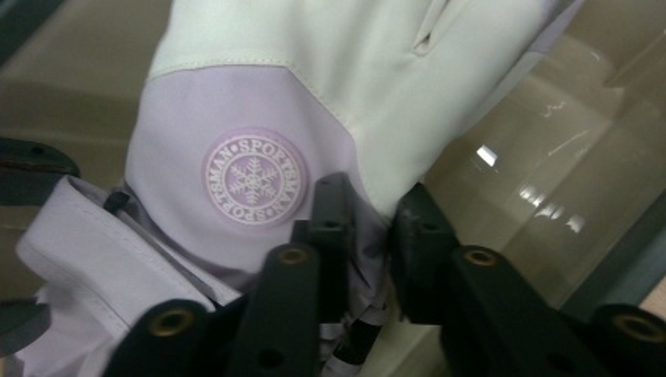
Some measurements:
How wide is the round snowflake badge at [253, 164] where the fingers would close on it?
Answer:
Somewhere near 2.4 cm.
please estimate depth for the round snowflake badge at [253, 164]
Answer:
It's about 8.1 cm away.
